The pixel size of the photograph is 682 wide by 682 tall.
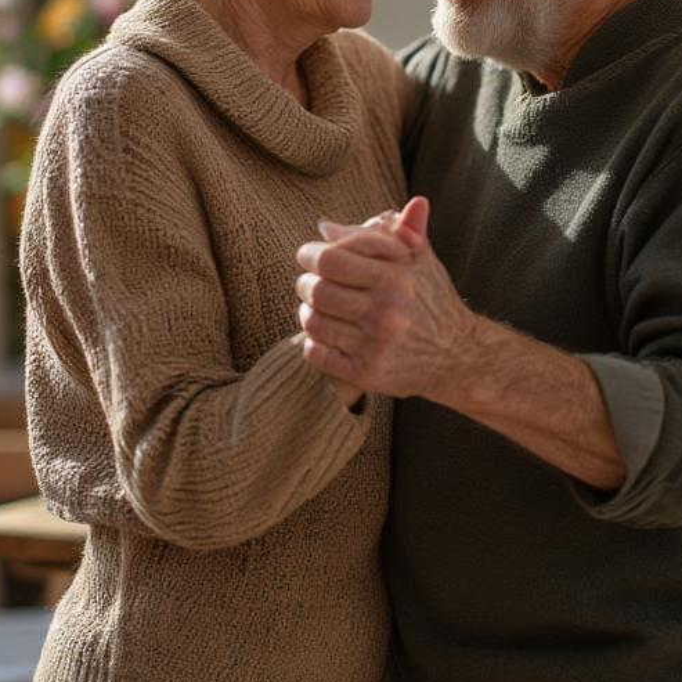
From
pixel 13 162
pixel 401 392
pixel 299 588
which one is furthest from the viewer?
pixel 13 162

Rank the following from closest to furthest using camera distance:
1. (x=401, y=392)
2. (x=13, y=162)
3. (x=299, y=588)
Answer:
(x=401, y=392)
(x=299, y=588)
(x=13, y=162)

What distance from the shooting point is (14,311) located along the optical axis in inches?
217

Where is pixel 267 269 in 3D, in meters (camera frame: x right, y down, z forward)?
(-0.06, -0.06, 1.56)

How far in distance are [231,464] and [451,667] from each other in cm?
32

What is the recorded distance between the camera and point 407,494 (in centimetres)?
165

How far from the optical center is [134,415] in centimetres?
144

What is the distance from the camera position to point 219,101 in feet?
5.15

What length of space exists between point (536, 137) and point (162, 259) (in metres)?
0.40

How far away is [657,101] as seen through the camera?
1.55 metres

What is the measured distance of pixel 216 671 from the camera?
1.56m

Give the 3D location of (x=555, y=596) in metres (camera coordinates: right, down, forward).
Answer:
(0.18, 0.21, 1.56)

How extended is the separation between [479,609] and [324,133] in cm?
44

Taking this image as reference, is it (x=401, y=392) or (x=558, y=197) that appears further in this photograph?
(x=558, y=197)

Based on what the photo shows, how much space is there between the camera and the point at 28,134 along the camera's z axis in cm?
527

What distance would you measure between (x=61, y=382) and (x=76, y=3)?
324 cm

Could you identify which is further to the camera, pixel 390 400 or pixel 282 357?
pixel 390 400

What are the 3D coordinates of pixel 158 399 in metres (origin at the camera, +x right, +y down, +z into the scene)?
(-0.14, 0.04, 1.44)

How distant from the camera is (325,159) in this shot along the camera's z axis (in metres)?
1.68

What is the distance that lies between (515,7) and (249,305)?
1.28ft

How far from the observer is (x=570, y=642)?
5.18 feet

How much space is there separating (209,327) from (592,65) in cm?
44
